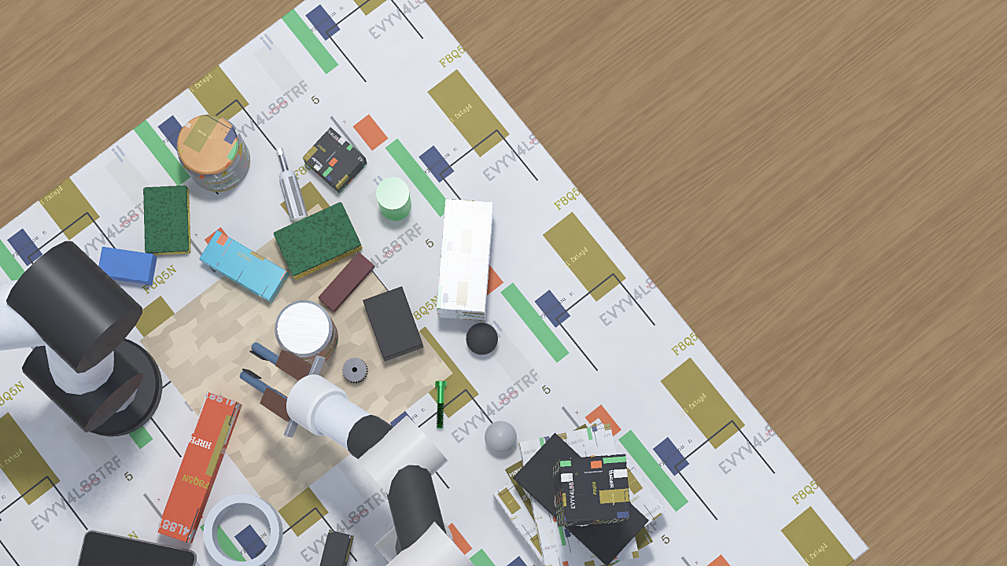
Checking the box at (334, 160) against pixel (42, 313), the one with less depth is pixel (42, 313).
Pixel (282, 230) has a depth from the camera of 8 ft.
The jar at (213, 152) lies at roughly 8 ft from the camera.
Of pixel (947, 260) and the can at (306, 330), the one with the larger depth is pixel (947, 260).
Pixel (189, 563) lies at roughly 8 ft from the camera.
